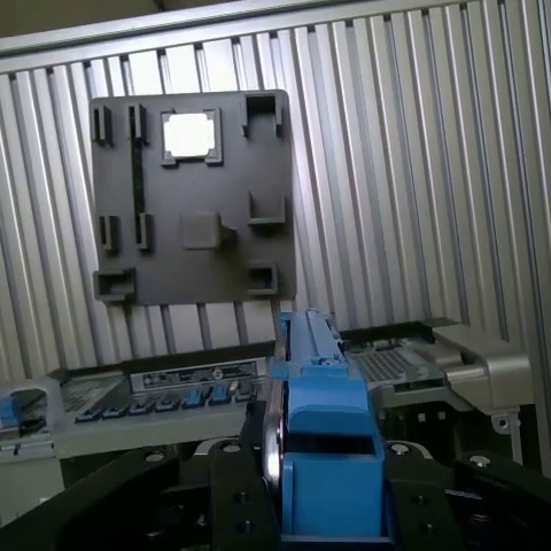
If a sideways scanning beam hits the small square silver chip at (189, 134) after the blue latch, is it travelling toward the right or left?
right
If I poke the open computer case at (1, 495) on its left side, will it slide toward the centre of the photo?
yes
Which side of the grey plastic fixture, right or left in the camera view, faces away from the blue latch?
right
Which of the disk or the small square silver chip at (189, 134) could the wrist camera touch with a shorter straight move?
the disk
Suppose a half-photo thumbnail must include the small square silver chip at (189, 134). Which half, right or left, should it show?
left
